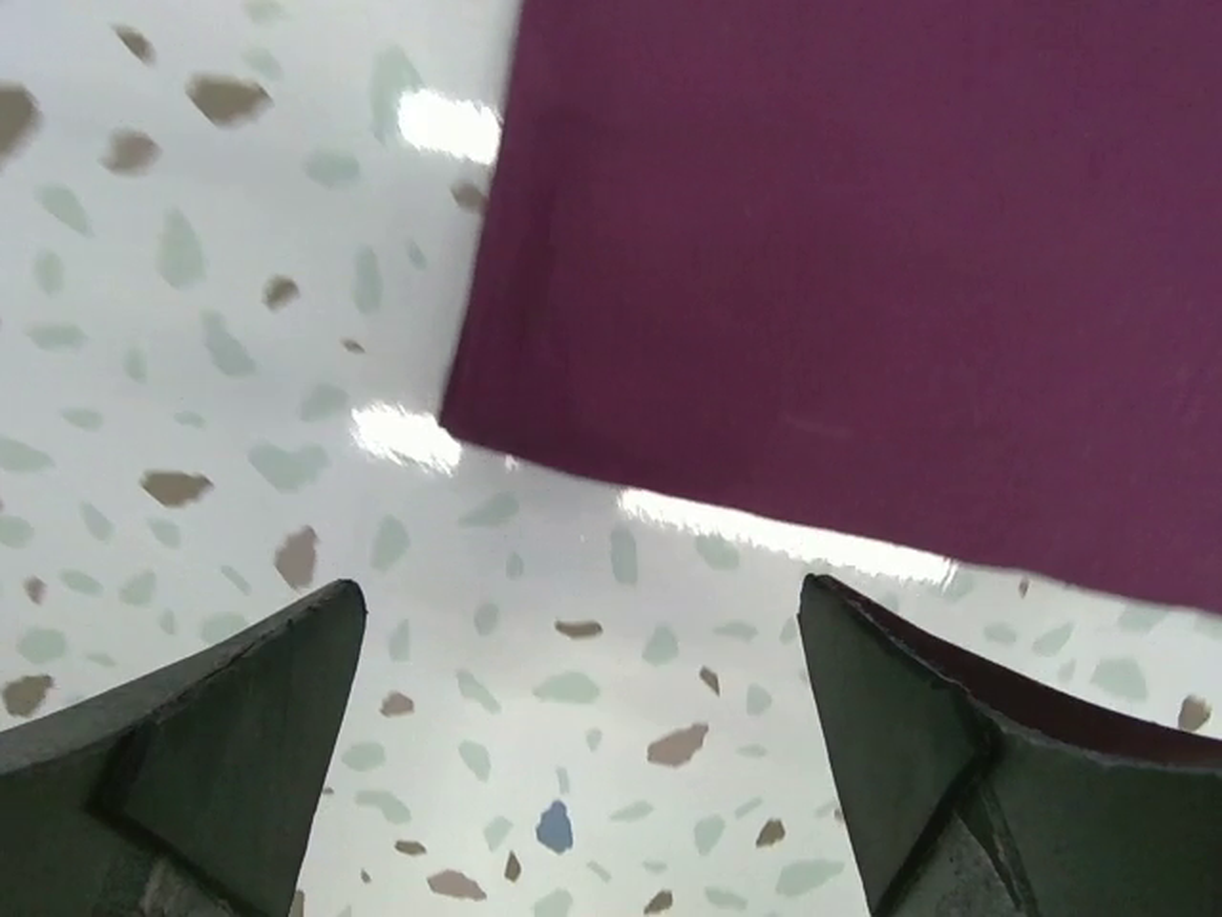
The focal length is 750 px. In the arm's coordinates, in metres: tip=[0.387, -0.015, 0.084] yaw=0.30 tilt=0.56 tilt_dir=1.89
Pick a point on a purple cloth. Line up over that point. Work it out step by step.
Purple cloth: pixel (867, 268)
Going straight down, the gripper lands at: (595, 483)
Offset right in the picture ≈ 0.071 m
Offset up in the picture ≈ 0.060 m
Picture right, in the arm's axes = (cos(yaw), sin(yaw)) = (cos(0.30), sin(0.30)) = (0.955, 0.296)
Picture up, in the arm's axes = (-sin(yaw), cos(yaw)) = (-0.296, 0.955)
Move = offset right × picture right + offset up × picture up = 0.071 × (0.955, 0.296) + 0.060 × (-0.296, 0.955) = (0.050, 0.078) m
New position = tip + move = (0.387, -0.015) + (0.050, 0.078) = (0.437, 0.063) m
Distance to move = √(0.050² + 0.078²) = 0.093 m
Lined up before the move (within 0.02 m)? 0.093 ≥ 0.02, so no
